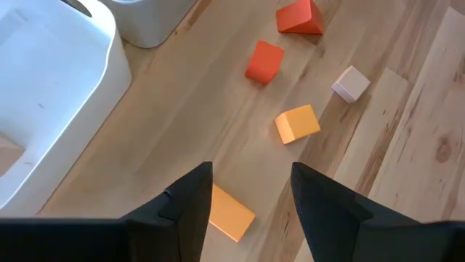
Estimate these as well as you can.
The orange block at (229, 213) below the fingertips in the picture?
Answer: Yes.
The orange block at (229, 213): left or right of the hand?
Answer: Left, as far as I can tell.
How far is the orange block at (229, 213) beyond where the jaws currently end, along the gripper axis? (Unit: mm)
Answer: Looks like 85 mm.
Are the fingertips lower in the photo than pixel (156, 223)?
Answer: No.
